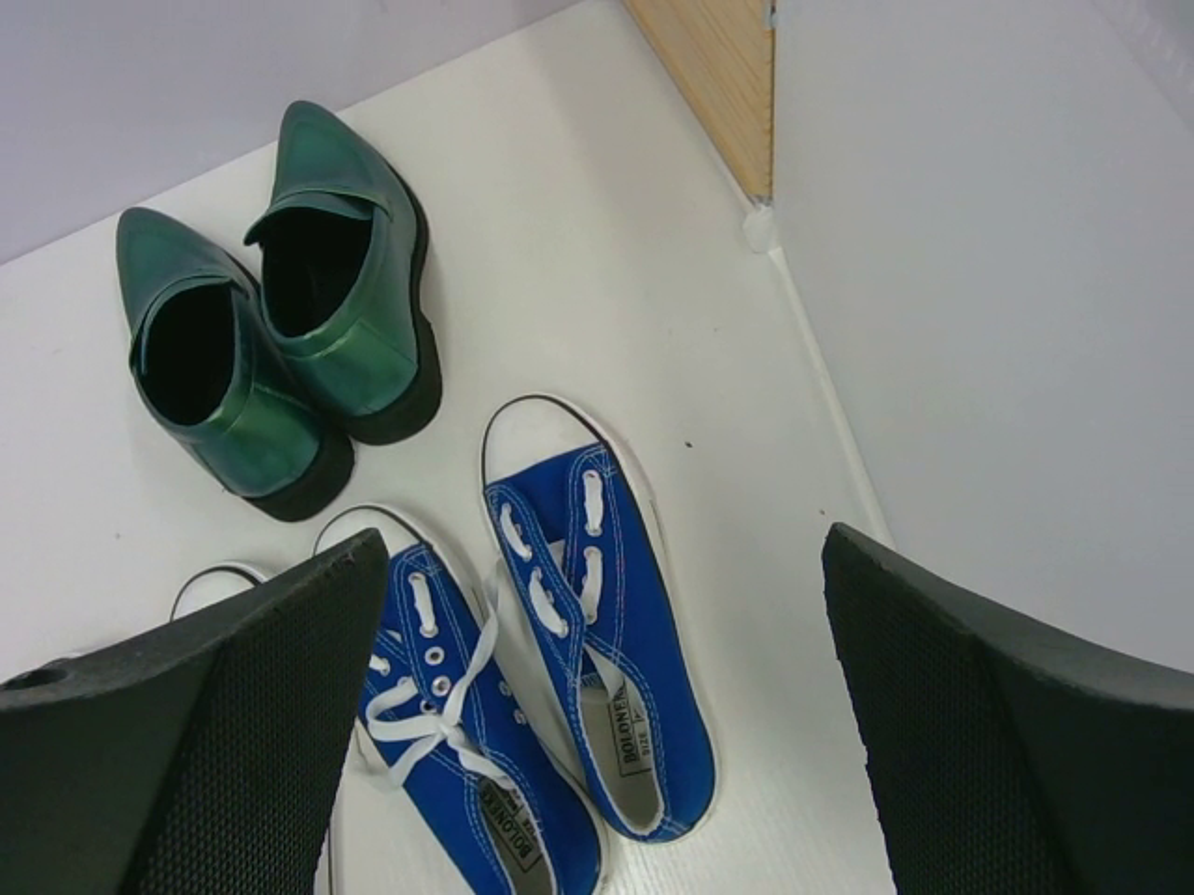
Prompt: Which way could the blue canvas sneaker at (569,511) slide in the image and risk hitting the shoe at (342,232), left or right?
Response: left

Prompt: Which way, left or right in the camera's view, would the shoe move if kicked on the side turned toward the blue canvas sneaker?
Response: left

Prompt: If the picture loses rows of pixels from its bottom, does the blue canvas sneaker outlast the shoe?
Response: no

